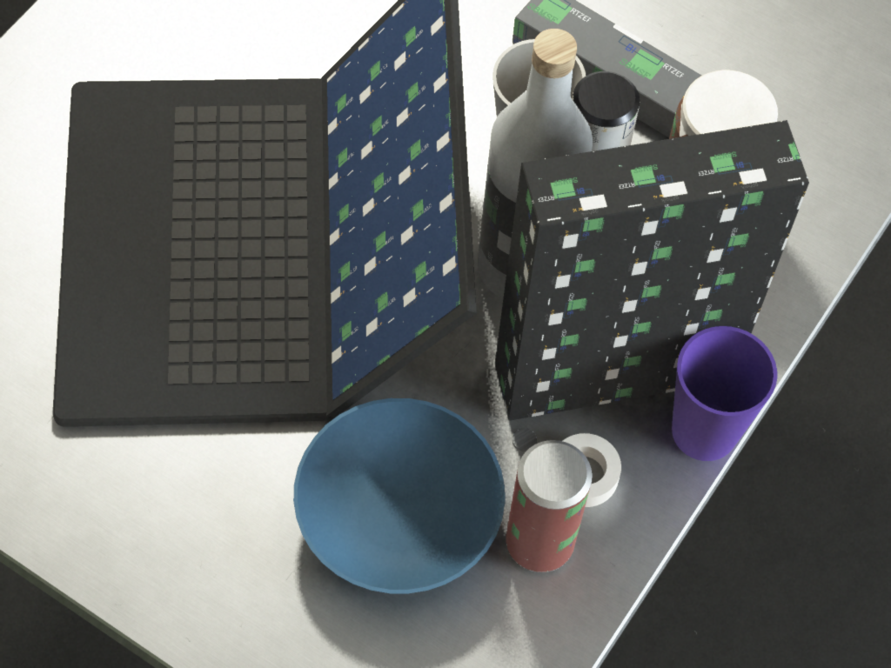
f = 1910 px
**Question:** How far off is the cup at pixel (721, 384) from whoever took this picture?
**Answer:** Depth: 1.50 meters.

**Question:** Tell me the distance from the viewpoint to pixel (196, 496).
**Answer:** The camera is 1.48 meters from pixel (196, 496).

**Question:** Compute the norm of the vector from the cup at pixel (721, 384) to the bowl at pixel (398, 496).
**Answer:** About 0.27 meters.

**Question:** Depth of the bowl at pixel (398, 496) from the viewer?
**Answer:** Looks like 1.48 meters.

**Question:** I need to know: is the box at pixel (639, 261) nearer the camera than pixel (566, 17) is?
**Answer:** Yes

**Question:** The laptop at pixel (265, 234) is how far from the camera?
**Answer:** The camera is 1.57 meters from the laptop at pixel (265, 234).

**Question:** Find which of pixel (768, 77) and pixel (565, 57) lies farther from the camera.
**Answer:** Probably pixel (768, 77).

**Question:** Could you estimate how far pixel (63, 90) is from the camera?
**Answer:** Looks like 1.65 meters.

